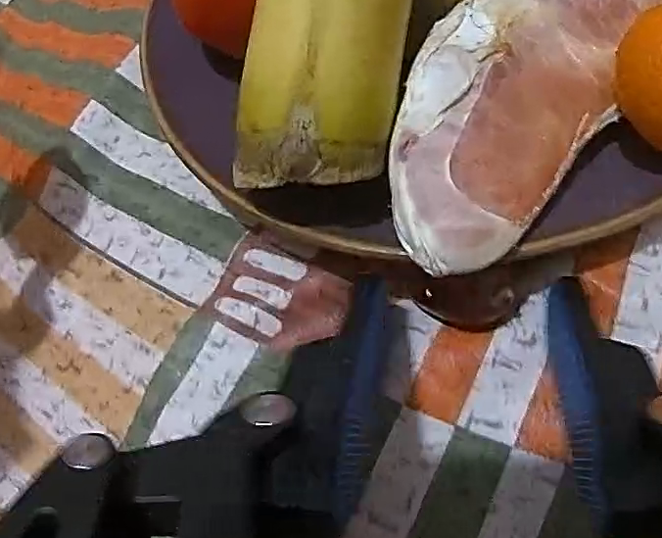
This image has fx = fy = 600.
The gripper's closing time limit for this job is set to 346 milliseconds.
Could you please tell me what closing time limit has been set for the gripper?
The gripper's closing time limit is set to 346 milliseconds.

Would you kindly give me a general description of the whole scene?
A dark plate with a lighter rim holds a yellow banana-like item, a pinkish piece with a white edge, and round orange and red-orange items. It rests on a cloth patterned in orange, green, white and tan. The black and blue jaws of a gripper reach in from the bottom of the view.

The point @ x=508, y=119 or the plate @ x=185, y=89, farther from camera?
the plate

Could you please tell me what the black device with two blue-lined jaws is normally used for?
It is normally used for grasping and holding objects.

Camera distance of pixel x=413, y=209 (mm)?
108 millimeters

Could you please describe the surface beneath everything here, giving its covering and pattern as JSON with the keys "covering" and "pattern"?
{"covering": "tablecloth", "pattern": "multicolored stripes and blocks"}

